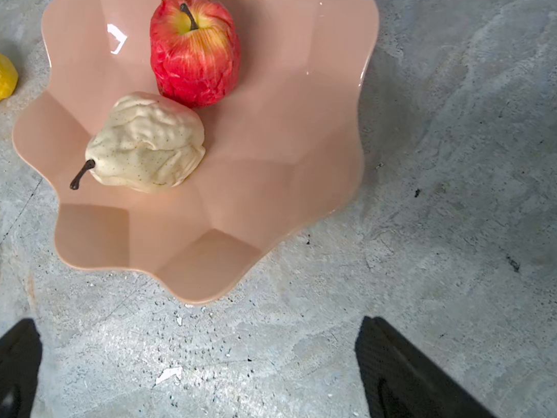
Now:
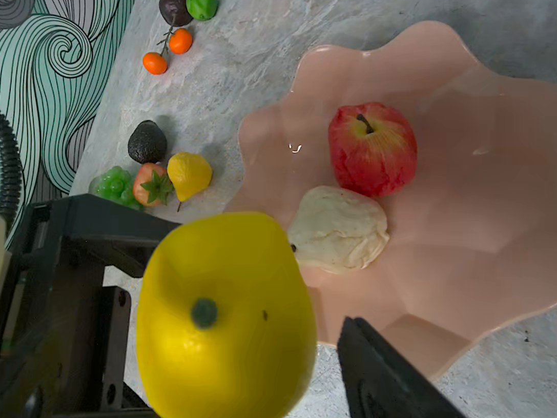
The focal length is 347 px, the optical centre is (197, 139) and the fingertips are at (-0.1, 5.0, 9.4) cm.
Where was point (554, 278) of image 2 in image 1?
[338, 184]
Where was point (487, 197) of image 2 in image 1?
[295, 110]
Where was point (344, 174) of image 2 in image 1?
[162, 78]
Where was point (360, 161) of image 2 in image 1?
[180, 62]
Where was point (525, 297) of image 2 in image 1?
[312, 204]
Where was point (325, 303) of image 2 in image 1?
[132, 225]
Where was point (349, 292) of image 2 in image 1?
[159, 211]
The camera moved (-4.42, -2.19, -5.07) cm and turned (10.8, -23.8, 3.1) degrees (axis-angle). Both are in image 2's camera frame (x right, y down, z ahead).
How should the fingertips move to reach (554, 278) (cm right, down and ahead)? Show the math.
Match in image 1: (338, 184)
Lens distortion: small, but non-square pixels can throw off triangulation
Depth ~ 18.1 cm
Right of the camera ~ 18.6 cm
Down from the camera ~ 6.8 cm
From the fingertips = (right, down, depth) - fingertips = (18.6, 6.8, 18.1) - (-0.1, 5.0, 9.4) = (18.7, 1.8, 8.7) cm
Between the fingers? no
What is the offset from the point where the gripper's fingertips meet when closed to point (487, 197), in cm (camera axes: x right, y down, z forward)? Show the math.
Match in image 1: (295, 110)
Lens distortion: small, but non-square pixels can throw off triangulation
Depth ~ 24.4 cm
Right of the camera ~ 20.4 cm
Down from the camera ~ 3.8 cm
From the fingertips = (right, down, depth) - fingertips = (20.4, 3.8, 24.4) - (-0.1, 5.0, 9.4) = (20.5, -1.2, 15.0) cm
Between the fingers? no
